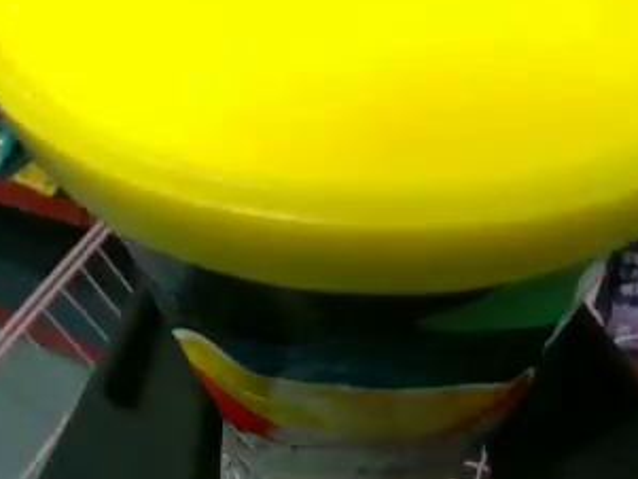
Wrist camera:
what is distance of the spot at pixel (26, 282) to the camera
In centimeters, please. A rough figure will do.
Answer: About 154 centimeters
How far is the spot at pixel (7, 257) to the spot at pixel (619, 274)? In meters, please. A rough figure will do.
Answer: About 1.34 meters
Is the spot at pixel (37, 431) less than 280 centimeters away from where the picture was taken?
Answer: Yes
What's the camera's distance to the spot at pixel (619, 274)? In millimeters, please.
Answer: About 823 millimeters
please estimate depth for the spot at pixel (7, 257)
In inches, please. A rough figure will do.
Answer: About 63 inches
